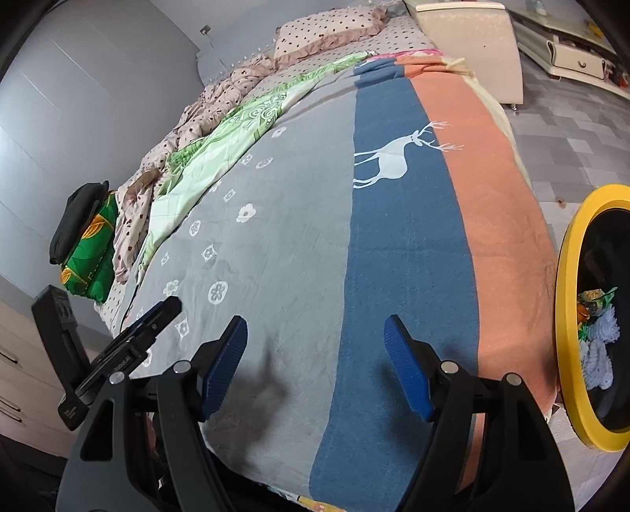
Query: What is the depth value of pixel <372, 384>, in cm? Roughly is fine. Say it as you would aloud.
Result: Nineteen centimetres
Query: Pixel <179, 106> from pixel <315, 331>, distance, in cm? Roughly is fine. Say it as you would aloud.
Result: Two hundred forty-one centimetres
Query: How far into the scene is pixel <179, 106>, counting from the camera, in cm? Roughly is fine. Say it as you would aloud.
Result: One hundred sixty-seven centimetres
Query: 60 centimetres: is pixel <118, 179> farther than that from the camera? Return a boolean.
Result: True
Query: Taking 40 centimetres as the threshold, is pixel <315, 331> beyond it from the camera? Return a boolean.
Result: False
